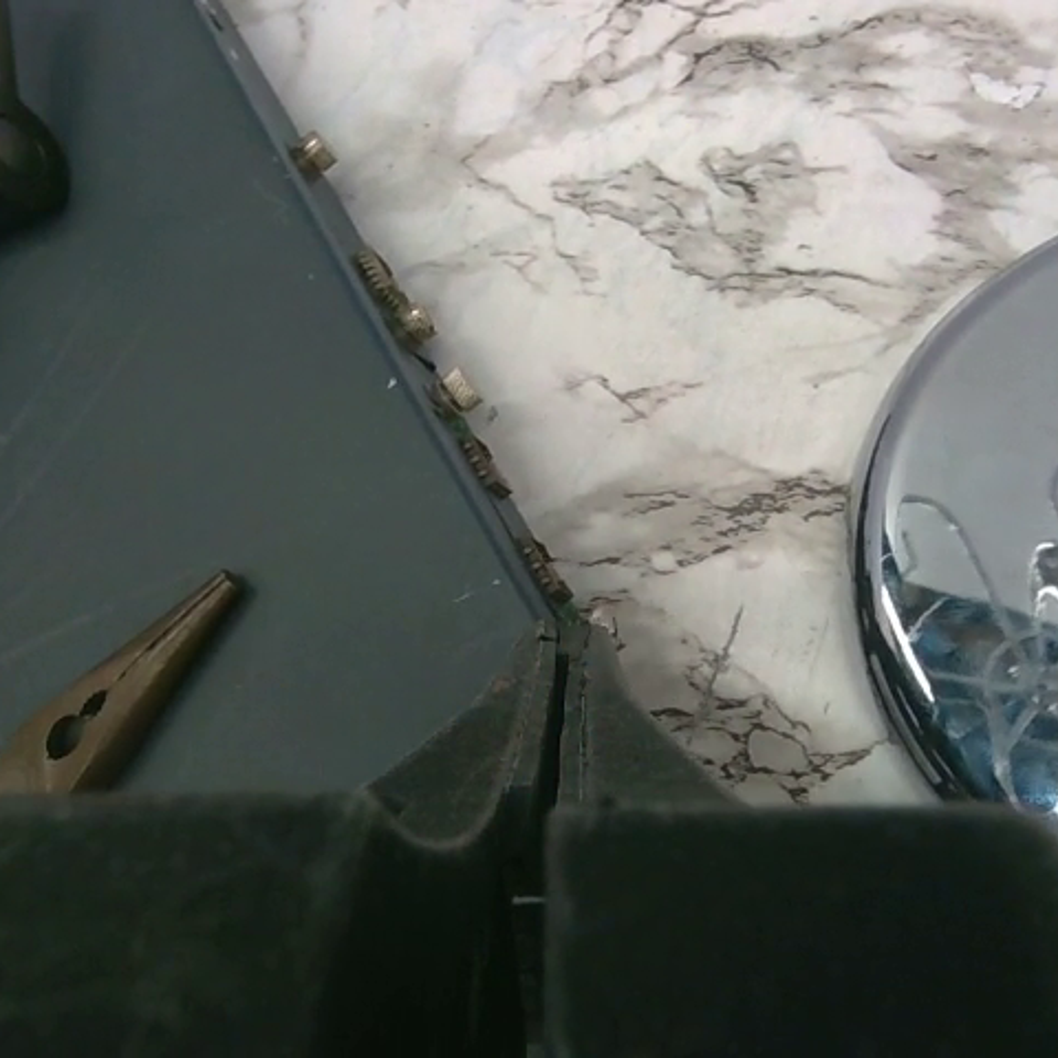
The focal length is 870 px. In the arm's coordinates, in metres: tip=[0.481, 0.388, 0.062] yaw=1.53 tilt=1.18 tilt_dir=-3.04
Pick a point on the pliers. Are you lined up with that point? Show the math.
Pliers: at (80, 739)
Spot straight below the gripper: (650, 680)
Offset right in the image ≈ -0.101 m
Offset up in the image ≈ -0.013 m
Image right, in the arm's axes = (cos(yaw), sin(yaw)) = (cos(1.53), sin(1.53)) = (0.041, 0.999)
Image up, in the arm's axes = (-sin(yaw), cos(yaw)) = (-0.999, 0.041)
Move = offset right × image right + offset up × image up = -0.101 × (0.041, 0.999) + (-0.013) × (-0.999, 0.041) = (0.009, -0.101) m
Target = tip + move = (0.481, 0.388) + (0.009, -0.101) = (0.490, 0.287) m
Length of the move = √(0.009² + (-0.101)²) = 0.101 m
Lined up (within 0.02 m)? 0.101 ≥ 0.02, so no
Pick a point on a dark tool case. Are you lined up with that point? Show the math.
Dark tool case: at (168, 391)
Spot straight below the gripper: (650, 680)
Offset right in the image ≈ -0.102 m
Offset up in the image ≈ 0.068 m
Image right, in the arm's axes = (cos(yaw), sin(yaw)) = (cos(1.53), sin(1.53)) = (0.041, 0.999)
Image up, in the arm's axes = (-sin(yaw), cos(yaw)) = (-0.999, 0.041)
Move = offset right × image right + offset up × image up = -0.102 × (0.041, 0.999) + 0.068 × (-0.999, 0.041) = (-0.072, -0.099) m
Target = tip + move = (0.481, 0.388) + (-0.072, -0.099) = (0.409, 0.289) m
Length of the move = √((-0.072)² + (-0.099)²) = 0.122 m
Lined up (within 0.02 m)? 0.122 ≥ 0.02, so no
